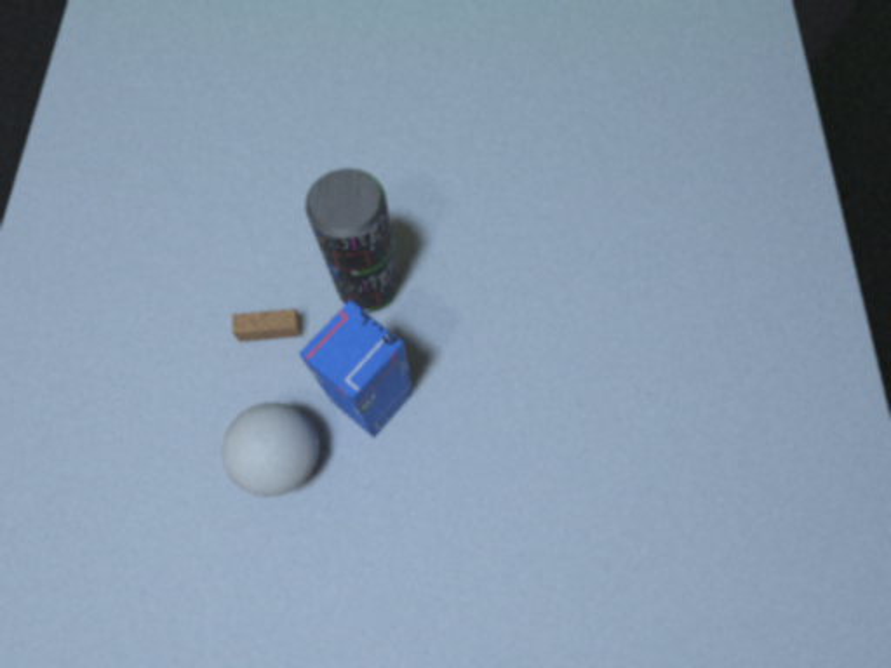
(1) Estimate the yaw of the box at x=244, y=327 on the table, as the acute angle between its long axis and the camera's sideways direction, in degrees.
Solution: 6 degrees
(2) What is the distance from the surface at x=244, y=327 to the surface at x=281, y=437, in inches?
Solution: 4.5 inches
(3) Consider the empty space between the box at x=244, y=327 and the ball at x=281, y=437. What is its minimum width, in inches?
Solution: 2.5 inches
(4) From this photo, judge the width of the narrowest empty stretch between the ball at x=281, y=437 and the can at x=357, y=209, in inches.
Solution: 3.8 inches
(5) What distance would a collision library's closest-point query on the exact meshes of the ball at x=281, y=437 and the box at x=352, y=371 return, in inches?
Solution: 0.9 inches
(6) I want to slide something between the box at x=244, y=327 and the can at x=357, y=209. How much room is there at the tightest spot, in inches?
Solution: 1.4 inches
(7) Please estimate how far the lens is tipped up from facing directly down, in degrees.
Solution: 21 degrees
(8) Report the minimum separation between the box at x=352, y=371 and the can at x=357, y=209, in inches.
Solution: 1.5 inches
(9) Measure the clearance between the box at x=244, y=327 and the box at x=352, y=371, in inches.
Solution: 2.2 inches
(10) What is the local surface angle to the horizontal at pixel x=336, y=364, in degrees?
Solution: 0 degrees
